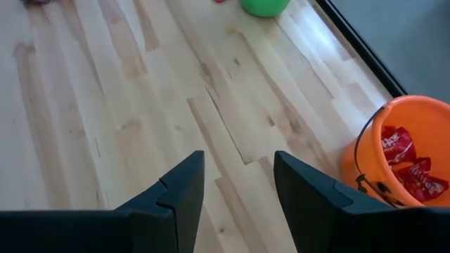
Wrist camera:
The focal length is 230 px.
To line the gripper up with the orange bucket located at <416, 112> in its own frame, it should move 274 mm to the right and 45 mm down.
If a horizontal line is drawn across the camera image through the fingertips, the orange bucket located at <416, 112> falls above it.
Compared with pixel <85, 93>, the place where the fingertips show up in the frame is lower.
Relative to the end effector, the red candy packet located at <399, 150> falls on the right.
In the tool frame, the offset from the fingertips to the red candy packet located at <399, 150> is 259 mm to the right, 103 mm down and 219 mm forward.
